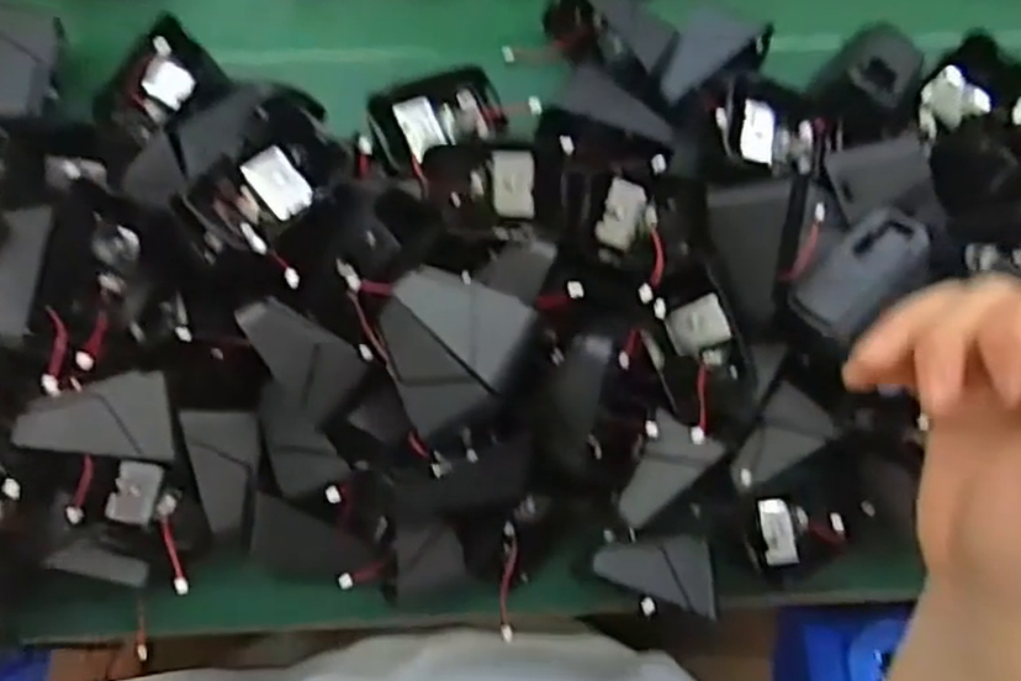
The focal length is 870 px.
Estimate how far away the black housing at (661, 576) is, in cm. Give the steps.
Edge pixels: (591, 562), (716, 603)
True span: about 6.3 cm
Span in the image = sqrt((716 - 591)^2 + (603 - 562)^2) = 132 px
Depth = focal length * true span / span in the image = 870 * 6.3 / 132 = 41.5 cm
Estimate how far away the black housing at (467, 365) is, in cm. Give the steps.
Edge pixels: (429, 267), (429, 441)
True span: about 7.7 cm
Span in the image = 441 - 267 = 174 px
Depth = focal length * true span / span in the image = 870 * 7.7 / 174 = 38.5 cm
